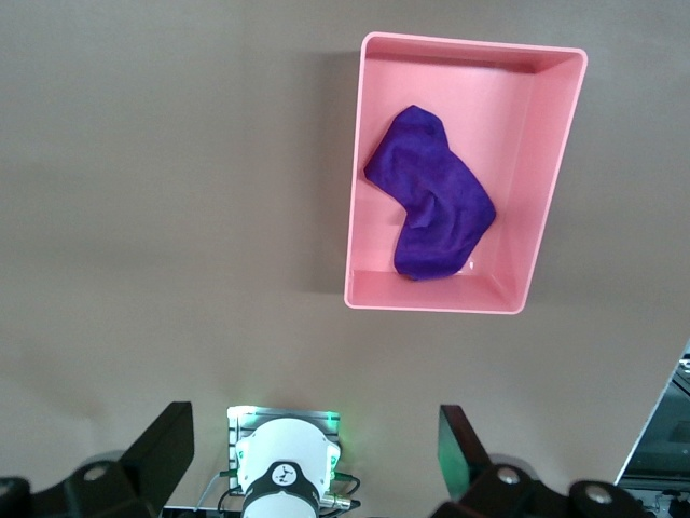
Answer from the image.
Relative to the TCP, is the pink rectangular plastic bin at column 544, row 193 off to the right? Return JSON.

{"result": true}

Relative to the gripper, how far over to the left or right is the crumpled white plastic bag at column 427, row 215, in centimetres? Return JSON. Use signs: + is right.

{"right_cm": null}

